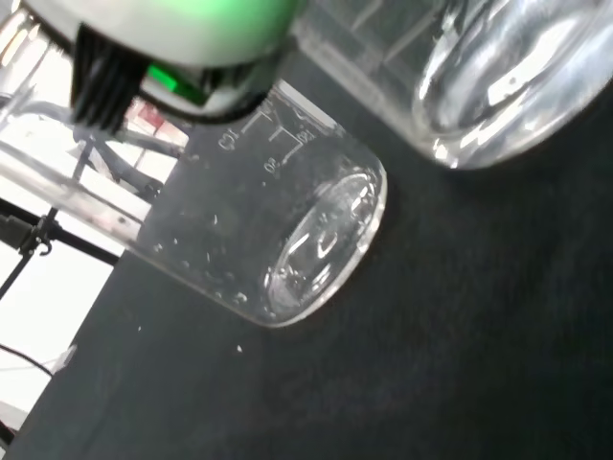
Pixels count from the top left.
- further back: point (455, 356) or point (56, 144): Point (56, 144).
- point (219, 309) depth estimate: 22 cm.
- Euclidean point (455, 356)–point (56, 144): 10 cm.
- real distance point (198, 342) to point (362, 340): 10 cm.
